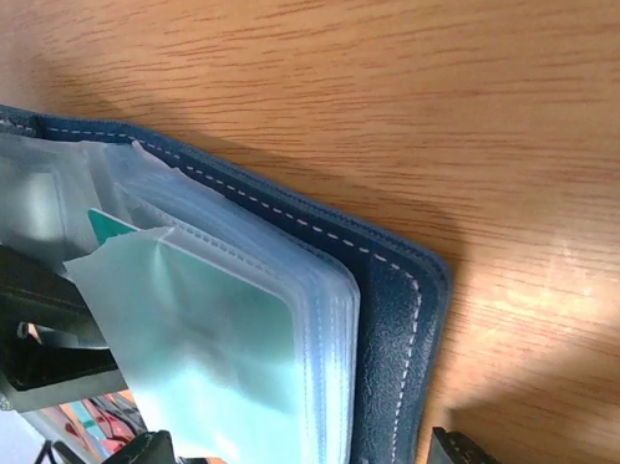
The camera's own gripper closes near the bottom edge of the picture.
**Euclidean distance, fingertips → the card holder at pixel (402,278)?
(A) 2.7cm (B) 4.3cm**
(B) 4.3cm

